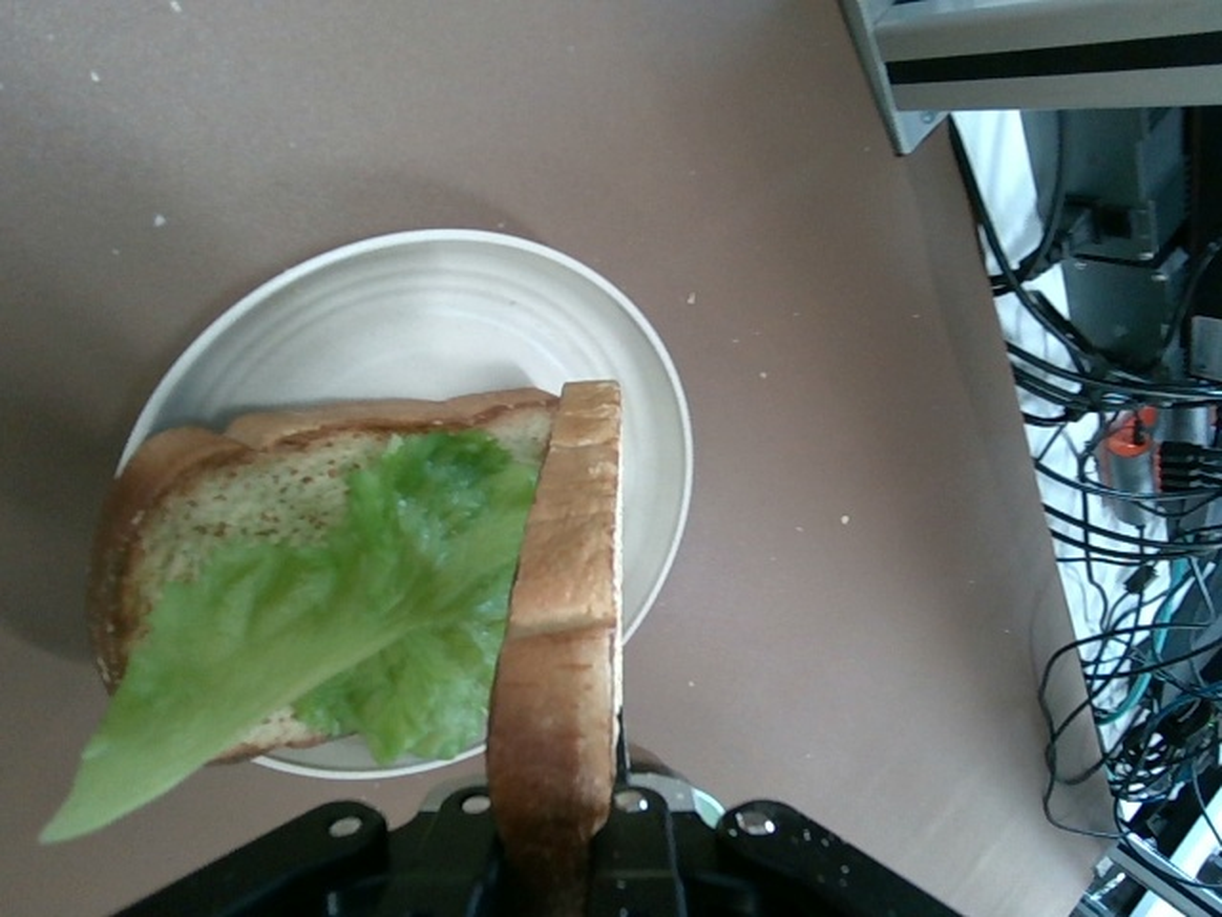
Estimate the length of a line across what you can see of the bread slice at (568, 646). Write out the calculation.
True size: about 1.8 cm
Opposite edges: (504, 642), (620, 650)
Size in pixels = sqrt((620 - 504)^2 + (650 - 642)^2) = 116 px
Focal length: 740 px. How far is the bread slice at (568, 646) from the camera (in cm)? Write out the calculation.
Distance from the camera = focal length * true size / size in pixels = 740 * 1.8 / 116 = 11.5 cm
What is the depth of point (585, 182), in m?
0.27
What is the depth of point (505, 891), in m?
0.11
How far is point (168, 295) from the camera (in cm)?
20.9
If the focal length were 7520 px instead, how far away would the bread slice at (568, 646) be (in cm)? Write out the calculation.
Distance from the camera = focal length * true size / size in pixels = 7520 * 1.8 / 116 = 116.7 cm
